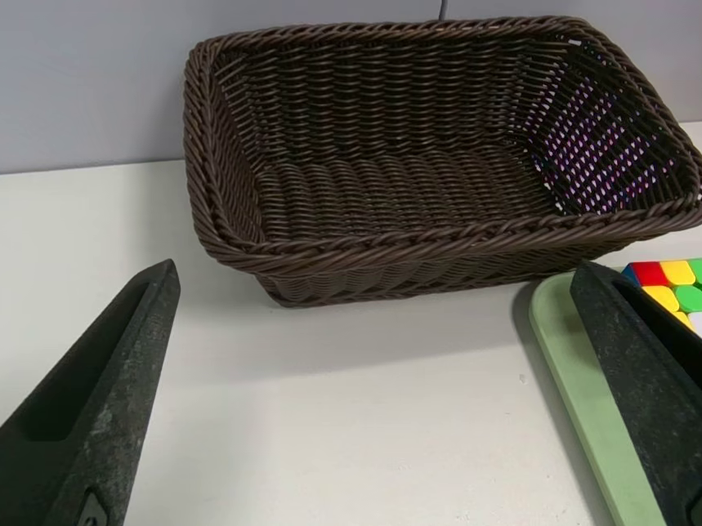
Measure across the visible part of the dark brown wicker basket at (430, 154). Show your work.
Actual size ≈ 30.0 cm
Opposite edges: (187, 177), (683, 129)
Size in pixels = √((683 − 187)² + (177 − 129)²) = 498 px
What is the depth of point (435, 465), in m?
0.303
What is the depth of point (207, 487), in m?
0.293
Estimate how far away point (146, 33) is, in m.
0.355
